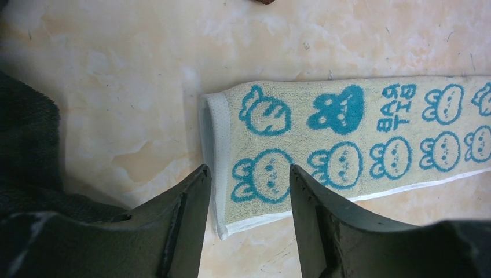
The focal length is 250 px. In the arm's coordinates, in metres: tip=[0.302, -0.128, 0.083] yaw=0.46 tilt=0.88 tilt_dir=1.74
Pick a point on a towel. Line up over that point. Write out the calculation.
Towel: at (385, 136)
Spot straight below the gripper: (226, 159)
Offset right in the image ≈ 0.181 m
Offset up in the image ≈ 0.018 m
Image right, in the arm's axes = (cos(yaw), sin(yaw)) = (cos(0.46), sin(0.46)) = (0.896, 0.444)
Image up, in the arm's axes = (-sin(yaw), cos(yaw)) = (-0.444, 0.896)
Move = offset right × image right + offset up × image up = 0.181 × (0.896, 0.444) + 0.018 × (-0.444, 0.896) = (0.154, 0.096) m
Target = tip + move = (0.302, -0.128) + (0.154, 0.096) = (0.456, -0.032) m
Length of the move = √(0.154² + 0.096²) = 0.181 m
Lined up before the move (within 0.02 m)? 0.181 ≥ 0.02, so no
